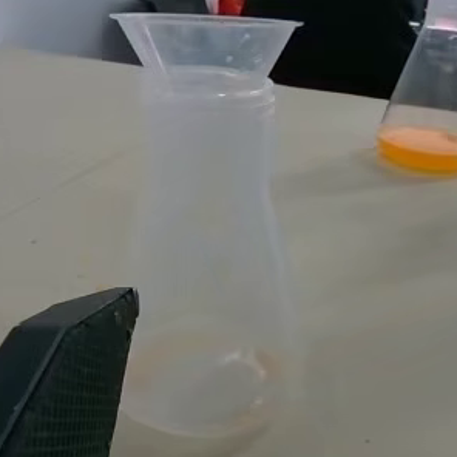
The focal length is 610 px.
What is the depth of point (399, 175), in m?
0.533
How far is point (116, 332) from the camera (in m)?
0.090
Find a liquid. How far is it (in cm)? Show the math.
Location: (420, 148)
Edges: (426, 172), (432, 129)
Span in the image = √((432 − 426)² + (172 − 129)²) = 43 px
Actual span ≈ 3.8 cm
Depth = focal length × actual span ÷ span in the image = 610 × 3.8 ÷ 43 = 53.9 cm
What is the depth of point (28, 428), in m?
0.062
